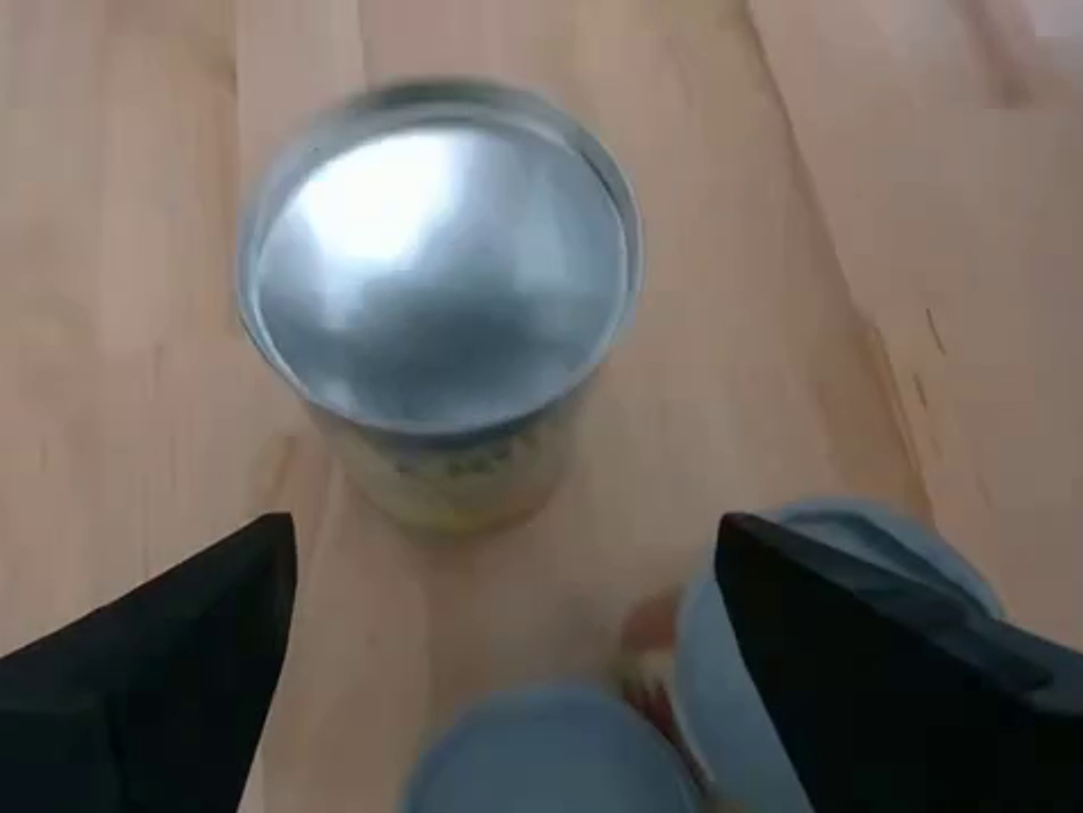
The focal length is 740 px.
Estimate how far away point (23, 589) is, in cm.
20.3
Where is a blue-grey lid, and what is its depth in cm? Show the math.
Pixel: (552, 752)
Opposite edges: (430, 750), (673, 750)
Span in the image = 673 - 430 = 243 px
Actual span ~ 5.2 cm
Depth = focal length * actual span / span in the image = 740 * 5.2 / 243 = 15.8 cm
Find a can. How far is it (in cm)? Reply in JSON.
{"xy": [441, 225], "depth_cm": 12.2}
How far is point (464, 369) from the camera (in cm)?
11.3
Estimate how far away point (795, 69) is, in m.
0.253
